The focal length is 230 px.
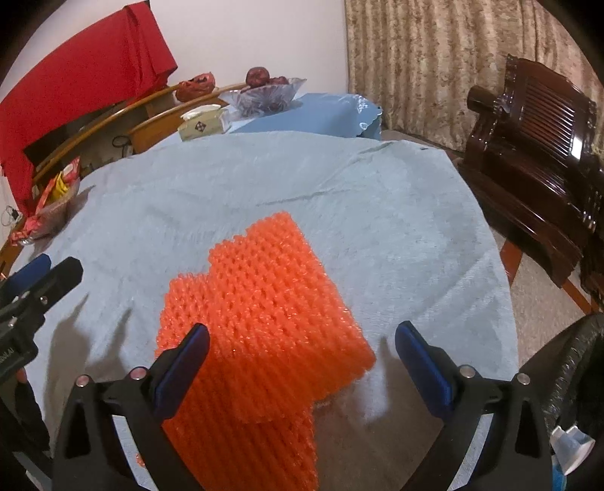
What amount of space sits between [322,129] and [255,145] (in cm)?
16.5

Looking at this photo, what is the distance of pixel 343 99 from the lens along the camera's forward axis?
0.641 m

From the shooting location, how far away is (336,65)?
1.690 meters

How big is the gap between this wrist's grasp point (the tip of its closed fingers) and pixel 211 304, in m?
0.057

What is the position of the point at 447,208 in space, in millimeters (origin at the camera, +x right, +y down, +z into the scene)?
(141, -48, 189)

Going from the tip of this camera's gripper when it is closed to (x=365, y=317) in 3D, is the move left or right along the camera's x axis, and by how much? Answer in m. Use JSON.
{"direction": "right", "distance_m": 0.039}

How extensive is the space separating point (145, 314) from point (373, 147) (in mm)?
346

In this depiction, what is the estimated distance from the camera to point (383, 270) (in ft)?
0.529

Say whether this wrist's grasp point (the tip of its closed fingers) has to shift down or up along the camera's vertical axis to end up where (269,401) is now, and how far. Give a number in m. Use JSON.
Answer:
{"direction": "down", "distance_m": 0.024}

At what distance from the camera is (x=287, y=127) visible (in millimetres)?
449

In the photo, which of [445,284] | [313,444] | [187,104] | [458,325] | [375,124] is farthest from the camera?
[187,104]

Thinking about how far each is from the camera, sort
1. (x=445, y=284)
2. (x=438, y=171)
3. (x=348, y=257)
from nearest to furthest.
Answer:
(x=445, y=284) < (x=348, y=257) < (x=438, y=171)

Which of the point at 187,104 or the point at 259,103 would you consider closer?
the point at 259,103

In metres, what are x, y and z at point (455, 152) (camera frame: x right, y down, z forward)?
(1.260, -0.865, 1.465)

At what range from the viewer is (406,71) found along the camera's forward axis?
1.354 m

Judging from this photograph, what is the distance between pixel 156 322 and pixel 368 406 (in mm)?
162

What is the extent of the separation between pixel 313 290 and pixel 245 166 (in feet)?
0.859

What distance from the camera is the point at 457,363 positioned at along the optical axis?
9.7cm

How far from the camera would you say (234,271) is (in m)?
0.139

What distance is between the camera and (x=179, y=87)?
0.923 m

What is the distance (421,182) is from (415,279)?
0.464ft

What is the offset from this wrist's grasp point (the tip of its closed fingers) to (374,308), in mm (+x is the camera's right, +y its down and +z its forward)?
(46, -4, 13)

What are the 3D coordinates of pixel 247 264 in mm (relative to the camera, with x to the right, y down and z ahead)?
(-34, 4, 142)

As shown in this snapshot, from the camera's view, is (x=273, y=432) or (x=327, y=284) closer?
(x=273, y=432)

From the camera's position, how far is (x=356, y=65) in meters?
1.679

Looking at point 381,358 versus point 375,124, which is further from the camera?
point 375,124

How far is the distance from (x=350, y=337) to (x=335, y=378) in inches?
0.73
